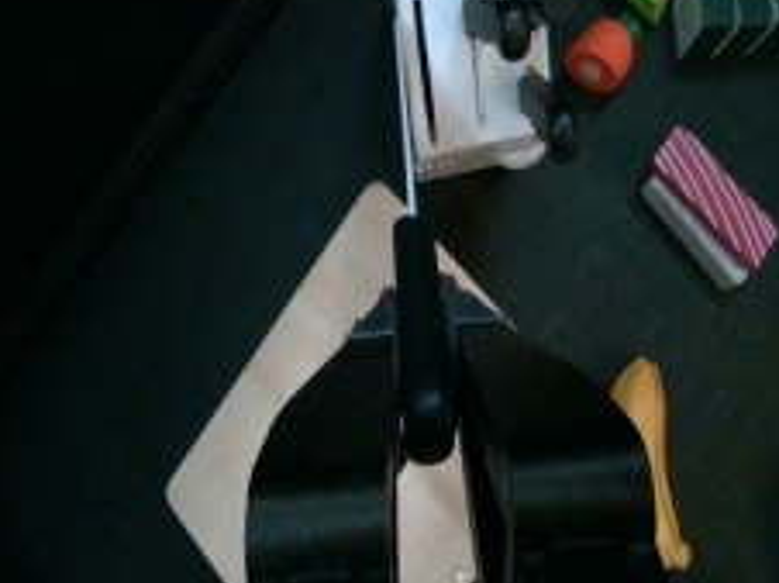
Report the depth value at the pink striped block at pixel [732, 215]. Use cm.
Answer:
31.5 centimetres
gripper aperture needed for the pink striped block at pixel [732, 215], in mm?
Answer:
26 millimetres
